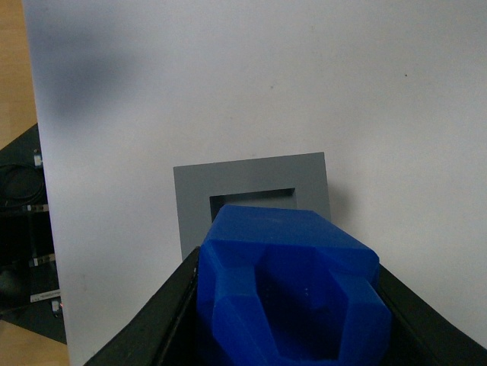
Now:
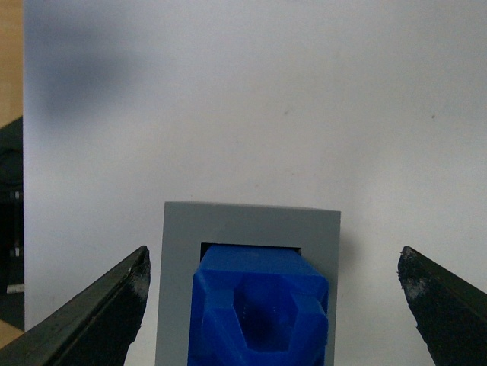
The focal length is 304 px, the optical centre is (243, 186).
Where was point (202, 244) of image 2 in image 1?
[212, 198]
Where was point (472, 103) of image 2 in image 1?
[440, 58]
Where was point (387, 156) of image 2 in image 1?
[368, 115]
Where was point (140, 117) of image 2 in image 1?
[142, 105]
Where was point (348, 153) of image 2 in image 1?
[332, 117]
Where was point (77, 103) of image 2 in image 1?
[84, 100]
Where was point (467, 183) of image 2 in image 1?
[443, 131]
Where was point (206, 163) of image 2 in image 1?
[206, 140]
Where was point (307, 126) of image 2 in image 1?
[292, 96]
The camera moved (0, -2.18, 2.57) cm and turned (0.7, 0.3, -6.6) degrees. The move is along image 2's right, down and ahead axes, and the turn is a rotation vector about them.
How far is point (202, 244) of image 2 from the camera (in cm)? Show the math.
Match in image 1: (212, 198)
Lens distortion: small
Without the rotation = (212, 198) rotated by (-0.7, -0.3, 6.6) degrees = (209, 198)
Parallax in y = 198 - 244 = -46 px
Pixels from centre = 198 - 186 = 12 px
Depth = (focal length × move down - pixels from centre × move ahead) / parallax = (304 × (-2.18) - 12 × 2.57) / (-46) = (-662.72 - 30.84) / (-46) = -693.56 / (-46) = 15.1 cm
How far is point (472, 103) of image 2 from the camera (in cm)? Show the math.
Match in image 1: (440, 58)
Lens distortion: small
Without the rotation = (440, 58) rotated by (-0.7, -0.3, 6.6) degrees = (450, 86)
Parallax in x = 450 - 472 = -22 px
Pixels from centre = 450 - 243 = 207 px
Depth = (focal length × move right - pixels from centre × move ahead) / parallax = (304 × 0 - 207 × 2.57) / (-22) = (0 - 531.99) / (-22) = -531.99 / (-22) = 24.2 cm
